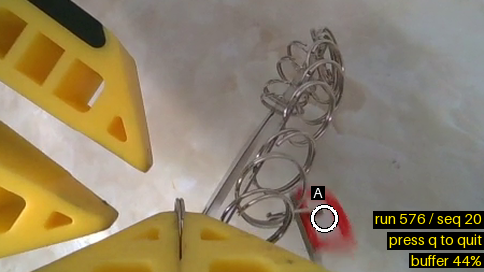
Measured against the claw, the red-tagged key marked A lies right.
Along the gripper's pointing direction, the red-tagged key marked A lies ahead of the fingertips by 88 millimeters.
